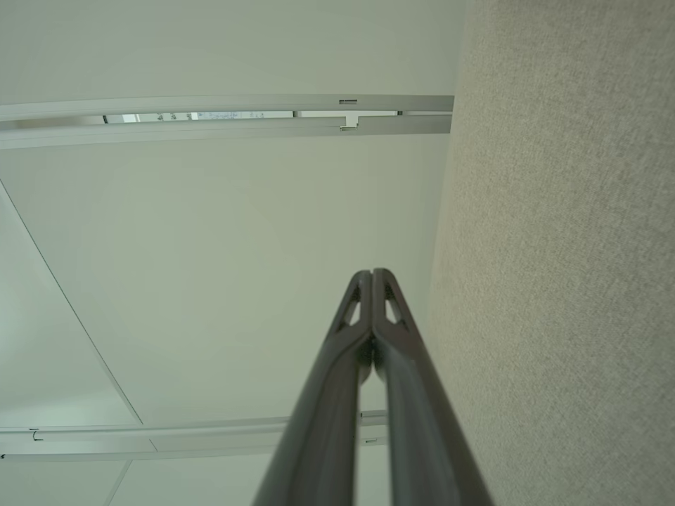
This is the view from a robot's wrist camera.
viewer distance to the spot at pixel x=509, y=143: 9.6 in
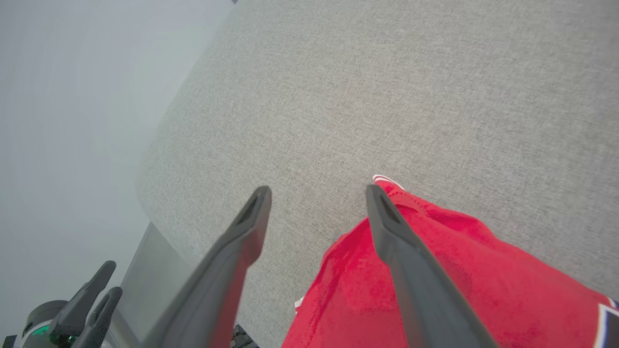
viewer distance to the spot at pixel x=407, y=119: 8.2 in
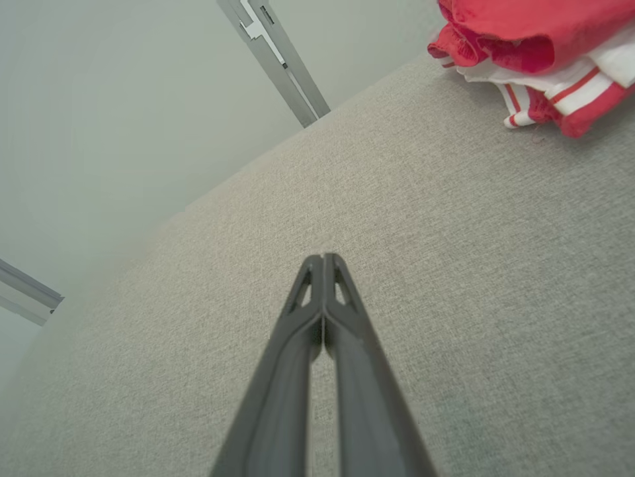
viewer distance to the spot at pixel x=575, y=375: 5.2 in
